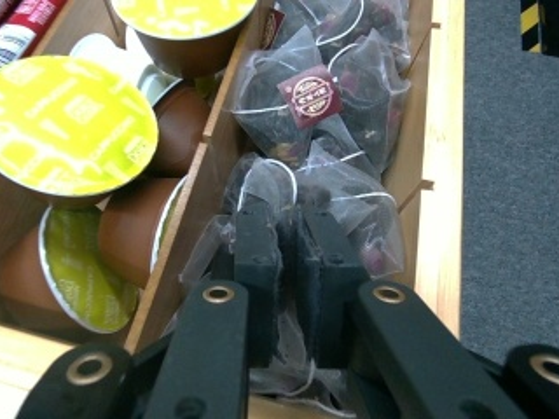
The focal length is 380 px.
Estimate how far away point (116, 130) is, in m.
0.123
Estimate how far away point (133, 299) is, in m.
0.151
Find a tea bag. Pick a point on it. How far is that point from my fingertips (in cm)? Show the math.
Where the fingertips would meet: pixel (277, 231), depth: about 11.2 cm
Tea bag: pixel (372, 86), depth: about 13.9 cm
Ahead = object depth - fingertip depth = 13.9 - 11.2 = 2.7 cm
Right of the fingertips: about 3.7 cm
Down from the fingertips: about -5.2 cm
Total distance = sqrt(ahead^2 + right^2 + down^2) = sqrt(2.7^2 + 3.7^2 + (-5.2)^2) = 6.9 cm
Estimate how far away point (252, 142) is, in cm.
17.0
